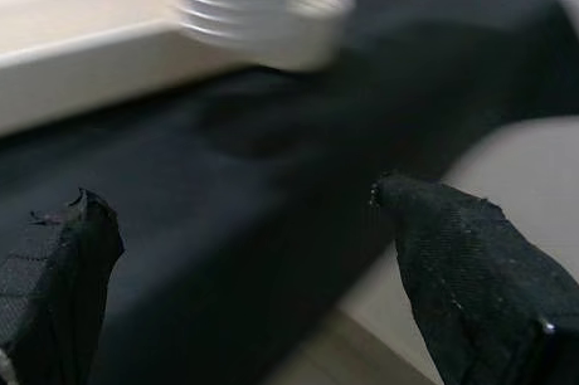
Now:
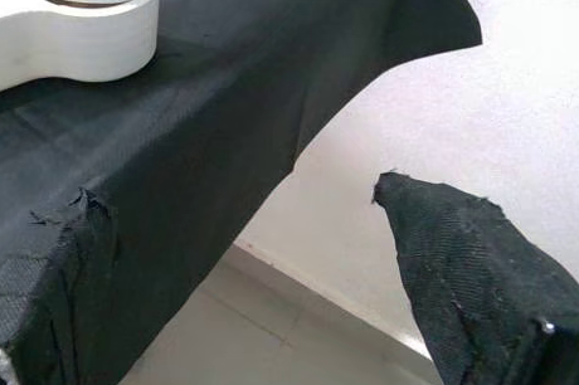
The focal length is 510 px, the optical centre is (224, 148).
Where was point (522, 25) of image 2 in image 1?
out of view
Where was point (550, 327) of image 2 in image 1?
on the gripper
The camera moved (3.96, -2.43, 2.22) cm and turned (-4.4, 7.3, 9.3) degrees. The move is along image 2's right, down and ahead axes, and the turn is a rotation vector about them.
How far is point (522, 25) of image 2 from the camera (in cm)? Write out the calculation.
Same point in image 1: out of view, so can't triangulate
Depth ≈ 50.8 cm
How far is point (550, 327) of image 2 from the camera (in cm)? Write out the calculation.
Same point in image 1: it moves with the camera, so can't triangulate
Depth ≈ 6.1 cm
